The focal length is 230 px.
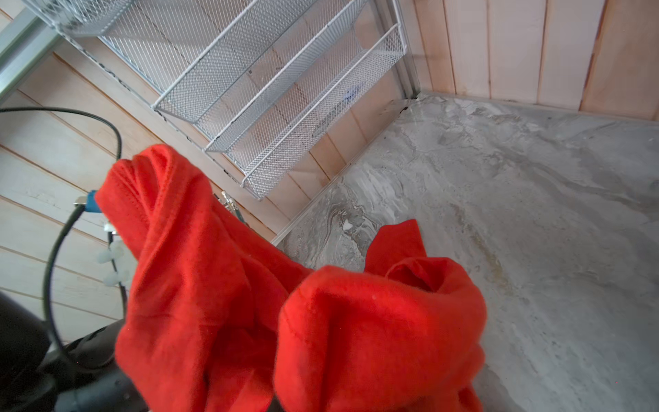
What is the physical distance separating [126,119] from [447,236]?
50.3 cm

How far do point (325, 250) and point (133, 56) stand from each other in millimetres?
387

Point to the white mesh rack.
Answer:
[278, 89]

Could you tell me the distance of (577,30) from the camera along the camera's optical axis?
27.0 cm

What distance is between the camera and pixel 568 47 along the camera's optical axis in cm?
28.6

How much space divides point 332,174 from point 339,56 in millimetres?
236

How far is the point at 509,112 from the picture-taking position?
1.154 ft

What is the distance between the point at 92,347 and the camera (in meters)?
0.138

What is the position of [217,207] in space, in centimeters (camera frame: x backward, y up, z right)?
(-15.3, -0.4, -6.5)

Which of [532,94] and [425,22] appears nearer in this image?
[532,94]

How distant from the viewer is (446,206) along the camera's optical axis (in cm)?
32.7

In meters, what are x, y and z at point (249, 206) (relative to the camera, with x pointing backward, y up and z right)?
(-0.516, -0.010, -0.146)

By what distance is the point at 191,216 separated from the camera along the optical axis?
0.443 ft

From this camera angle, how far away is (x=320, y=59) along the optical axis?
42.9cm

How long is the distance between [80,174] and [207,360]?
41.8cm

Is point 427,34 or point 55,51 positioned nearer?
point 55,51

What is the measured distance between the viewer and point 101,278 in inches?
17.65

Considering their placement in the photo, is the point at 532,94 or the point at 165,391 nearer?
the point at 165,391
